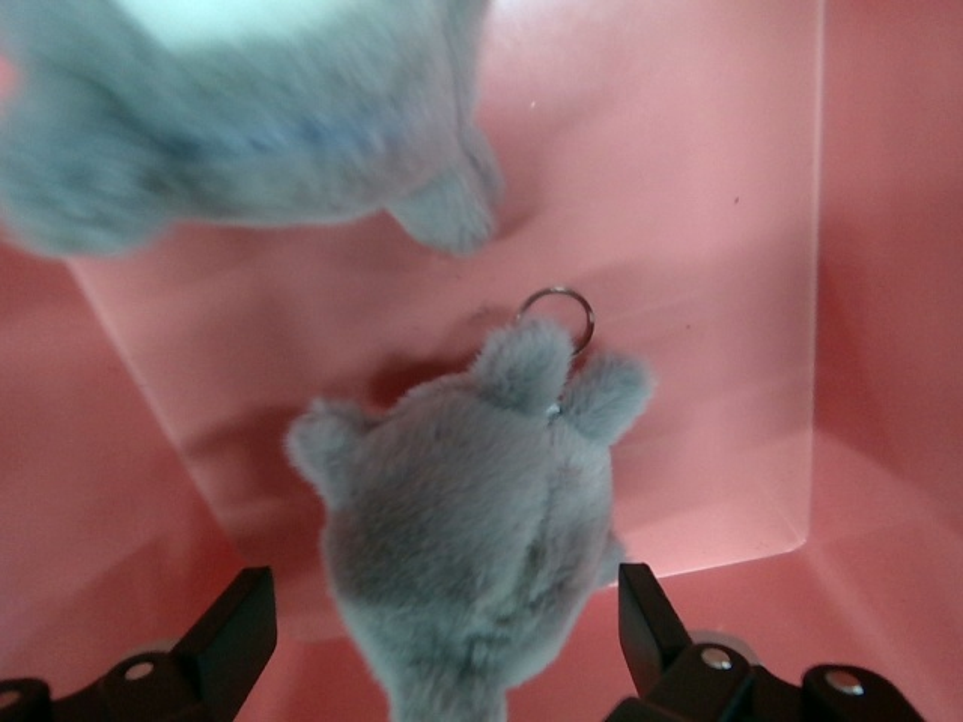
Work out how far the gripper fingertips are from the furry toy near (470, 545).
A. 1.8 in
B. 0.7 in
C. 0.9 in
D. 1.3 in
D

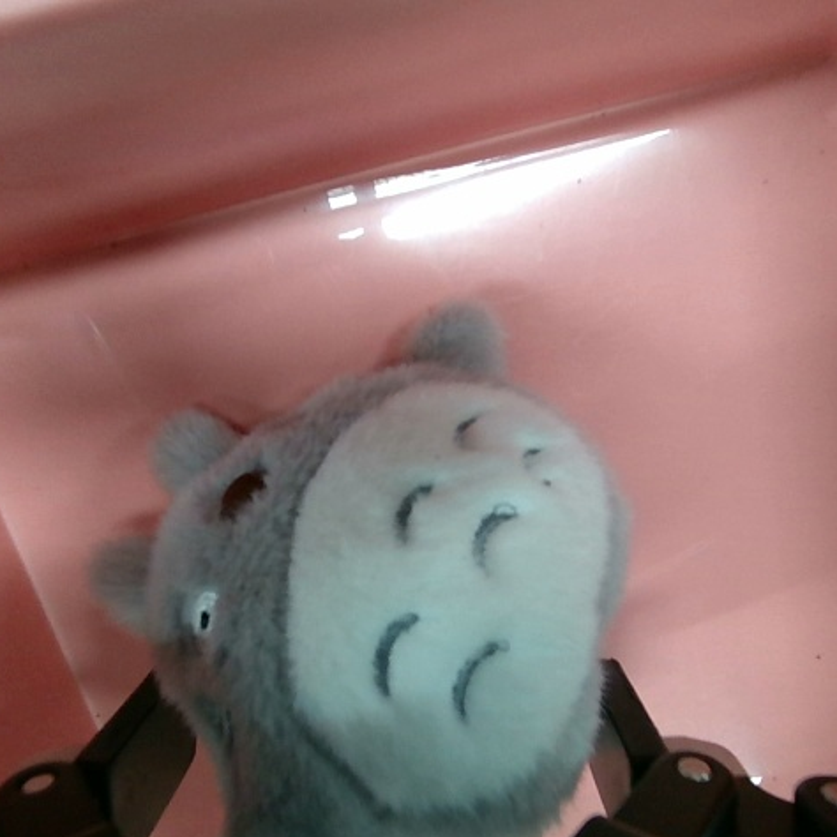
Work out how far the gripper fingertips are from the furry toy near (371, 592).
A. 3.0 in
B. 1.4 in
A

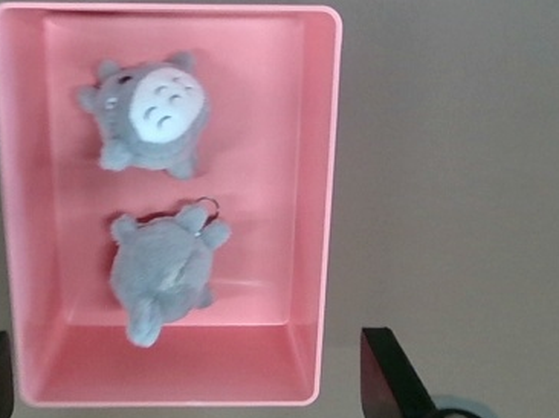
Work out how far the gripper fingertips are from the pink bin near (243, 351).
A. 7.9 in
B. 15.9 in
B

